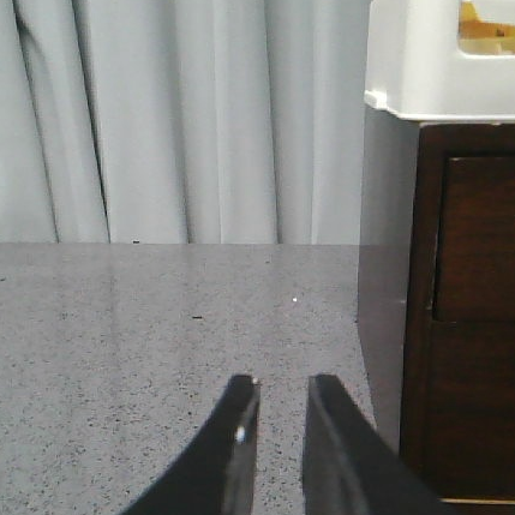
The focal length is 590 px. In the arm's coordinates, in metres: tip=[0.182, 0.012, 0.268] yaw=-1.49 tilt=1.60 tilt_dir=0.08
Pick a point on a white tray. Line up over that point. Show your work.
White tray: pixel (474, 82)
Where the gripper would land: below the image
Error right in the image ≈ 0.084 m
Error up in the image ≈ 0.162 m
Image right, in the arm's axes = (cos(yaw), sin(yaw)) = (cos(-1.49), sin(-1.49)) = (0.081, -0.997)
Image up, in the arm's axes = (-sin(yaw), cos(yaw)) = (0.997, 0.081)
Move = error right · image right + error up · image up = 0.084 · (0.081, -0.997) + 0.162 · (0.997, 0.081) = (0.168, -0.071) m
New position = tip + move = (0.182, 0.012) + (0.168, -0.071) = (0.350, -0.059) m
Distance to move = √(0.168² + (-0.071)²) = 0.182 m
Lined up to begin with (within 0.02 m)? 0.182 ≥ 0.02, so no
